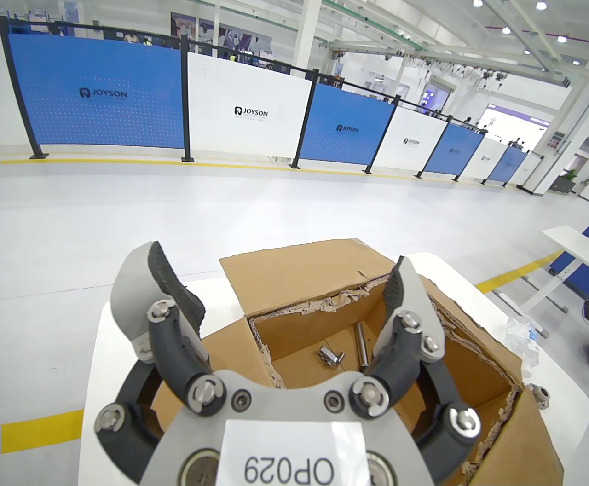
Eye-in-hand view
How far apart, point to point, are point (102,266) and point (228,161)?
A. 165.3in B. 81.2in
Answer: B
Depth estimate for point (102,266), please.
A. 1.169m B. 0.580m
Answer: A
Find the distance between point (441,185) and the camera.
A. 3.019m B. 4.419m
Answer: B
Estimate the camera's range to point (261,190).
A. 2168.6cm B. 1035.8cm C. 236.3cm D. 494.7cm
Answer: C
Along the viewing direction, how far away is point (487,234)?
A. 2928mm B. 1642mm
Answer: A
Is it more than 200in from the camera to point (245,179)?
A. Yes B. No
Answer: B
